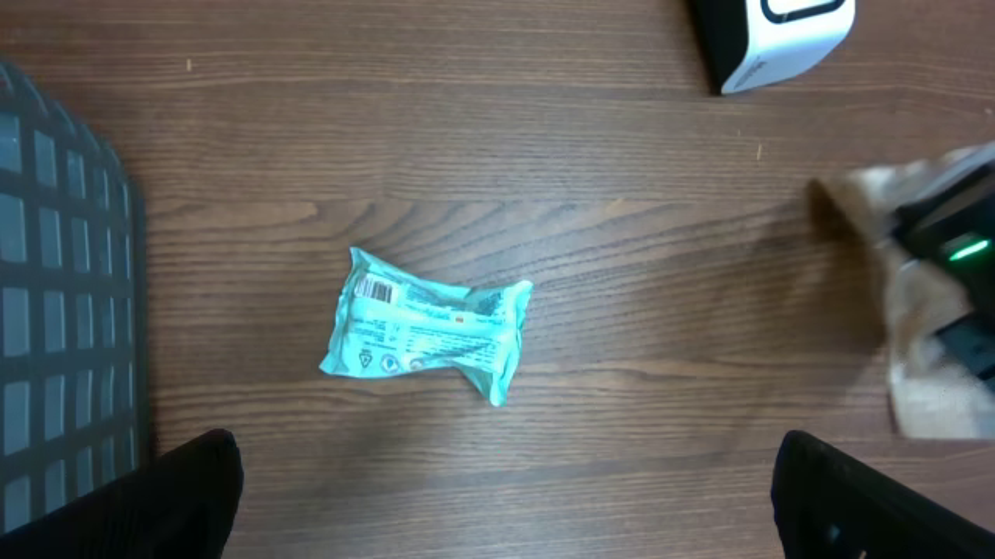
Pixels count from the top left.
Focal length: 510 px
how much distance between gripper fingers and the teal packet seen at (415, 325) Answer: About 0.237 m.
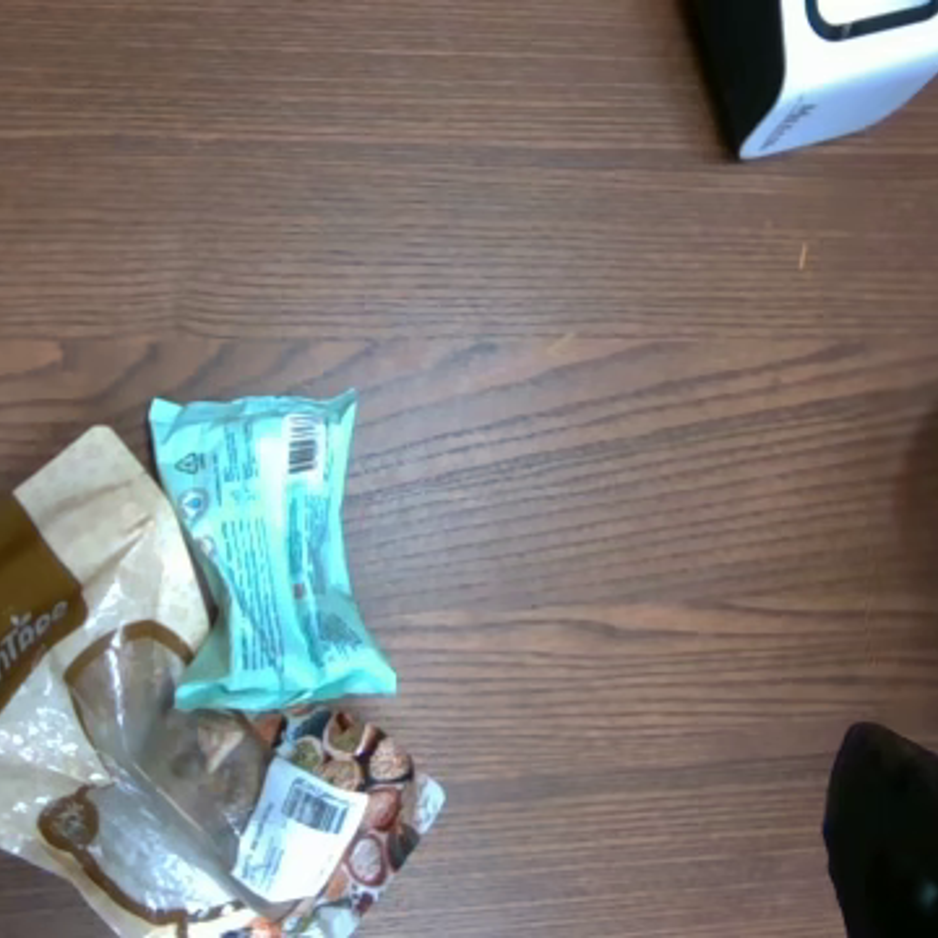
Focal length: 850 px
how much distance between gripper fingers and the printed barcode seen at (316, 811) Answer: About 0.234 m.
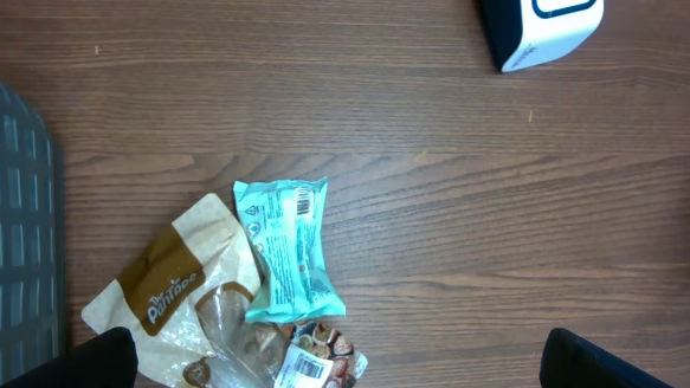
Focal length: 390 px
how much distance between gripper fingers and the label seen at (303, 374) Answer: About 0.233 m.
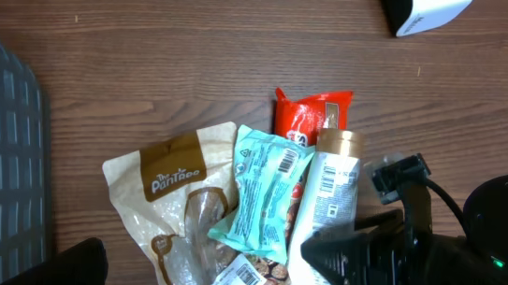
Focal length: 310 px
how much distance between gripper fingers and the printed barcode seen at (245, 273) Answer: About 0.234 m.
